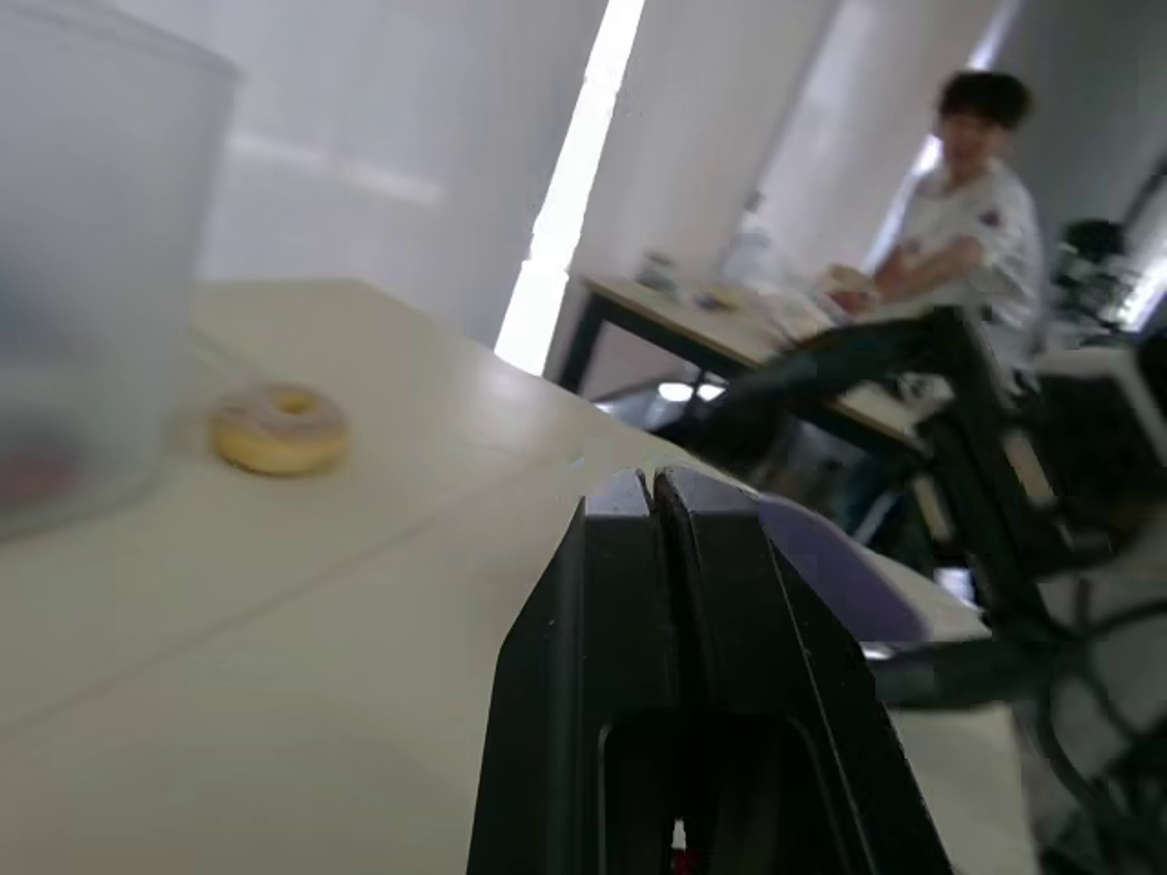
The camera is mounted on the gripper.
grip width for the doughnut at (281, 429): 9 cm
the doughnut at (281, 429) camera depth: 44 cm
